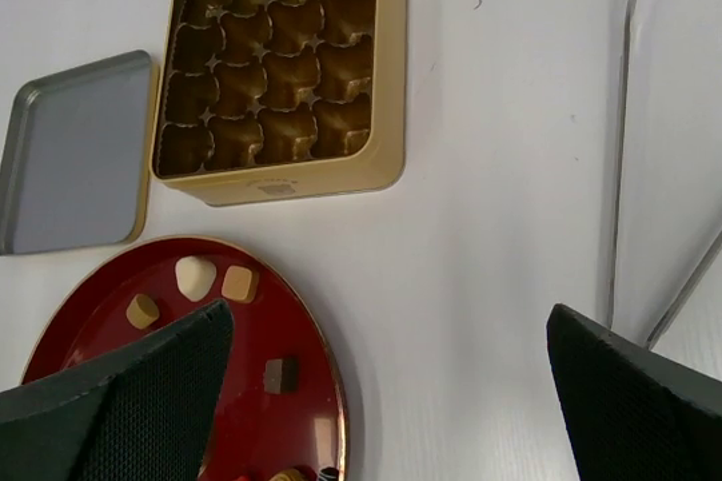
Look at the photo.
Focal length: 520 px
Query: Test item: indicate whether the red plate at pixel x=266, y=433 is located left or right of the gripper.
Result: left
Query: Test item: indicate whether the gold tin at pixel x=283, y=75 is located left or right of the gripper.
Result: left
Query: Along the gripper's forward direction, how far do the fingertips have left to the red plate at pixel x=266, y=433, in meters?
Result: 0.056 meters
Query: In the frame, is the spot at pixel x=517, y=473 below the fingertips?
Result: yes
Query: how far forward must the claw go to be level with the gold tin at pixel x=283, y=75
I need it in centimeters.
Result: 27.2 centimeters
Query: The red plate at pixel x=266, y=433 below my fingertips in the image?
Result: yes
